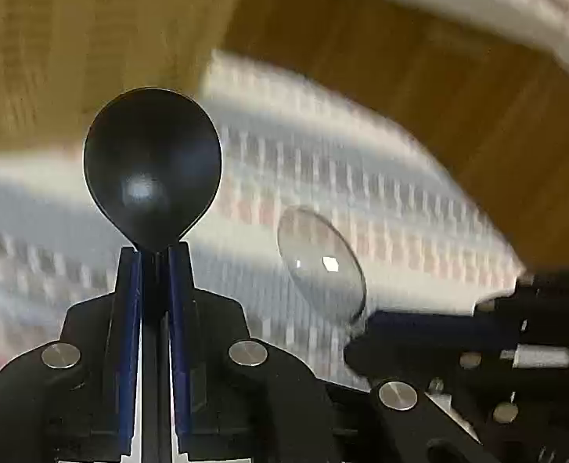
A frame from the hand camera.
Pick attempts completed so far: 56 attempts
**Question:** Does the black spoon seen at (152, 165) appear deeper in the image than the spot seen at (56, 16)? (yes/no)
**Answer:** no

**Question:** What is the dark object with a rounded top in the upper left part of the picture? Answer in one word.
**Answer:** Spoon

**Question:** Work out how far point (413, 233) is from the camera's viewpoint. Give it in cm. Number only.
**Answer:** 32.3

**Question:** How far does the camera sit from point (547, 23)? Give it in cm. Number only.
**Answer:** 64.6

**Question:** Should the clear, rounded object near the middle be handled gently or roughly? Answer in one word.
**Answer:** Gently

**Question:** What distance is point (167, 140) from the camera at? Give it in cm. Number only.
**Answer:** 12.3

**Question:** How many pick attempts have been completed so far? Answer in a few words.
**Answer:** 56 attempts

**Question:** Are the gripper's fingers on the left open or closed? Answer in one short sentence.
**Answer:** The fingers are closed.

